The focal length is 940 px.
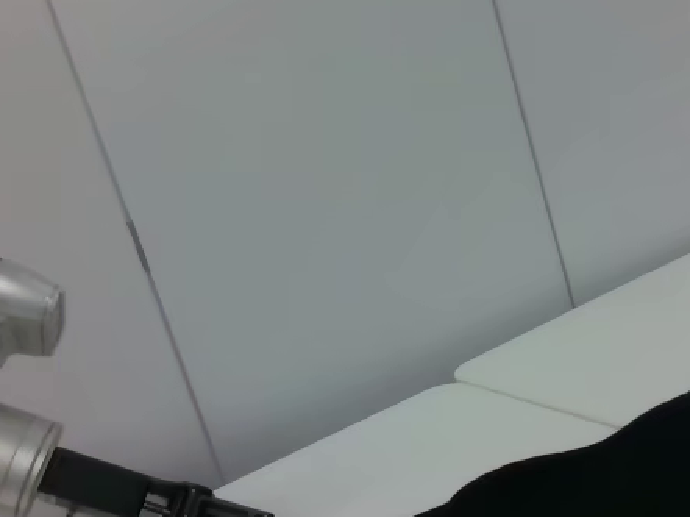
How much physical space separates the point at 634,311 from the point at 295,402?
0.322 m

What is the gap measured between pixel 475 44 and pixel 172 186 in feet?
1.042

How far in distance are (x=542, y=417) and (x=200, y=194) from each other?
337mm

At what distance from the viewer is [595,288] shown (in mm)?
979

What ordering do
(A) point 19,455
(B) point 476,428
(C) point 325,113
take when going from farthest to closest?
(C) point 325,113, (B) point 476,428, (A) point 19,455

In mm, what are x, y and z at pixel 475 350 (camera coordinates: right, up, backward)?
(129, -91, -931)

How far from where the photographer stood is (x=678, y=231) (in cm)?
101.1

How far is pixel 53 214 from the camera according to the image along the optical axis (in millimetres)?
763

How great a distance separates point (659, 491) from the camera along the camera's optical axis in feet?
1.795

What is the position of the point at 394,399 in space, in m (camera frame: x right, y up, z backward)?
(0.047, -0.134, -0.900)

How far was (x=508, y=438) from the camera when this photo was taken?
2.268 ft

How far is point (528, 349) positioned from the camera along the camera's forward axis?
859 mm

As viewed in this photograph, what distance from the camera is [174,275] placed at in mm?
807

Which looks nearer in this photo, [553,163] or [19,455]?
[19,455]

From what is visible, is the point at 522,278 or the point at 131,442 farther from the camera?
the point at 522,278

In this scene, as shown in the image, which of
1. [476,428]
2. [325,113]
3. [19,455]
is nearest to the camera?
[19,455]

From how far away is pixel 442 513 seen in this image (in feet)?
1.956

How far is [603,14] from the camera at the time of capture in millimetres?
942

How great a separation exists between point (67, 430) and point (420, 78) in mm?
436

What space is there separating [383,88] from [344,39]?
5.7cm

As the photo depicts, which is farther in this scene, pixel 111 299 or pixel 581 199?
pixel 581 199

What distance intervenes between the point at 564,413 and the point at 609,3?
45.3 centimetres

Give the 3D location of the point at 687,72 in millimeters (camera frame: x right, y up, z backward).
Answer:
(360, 195, -990)
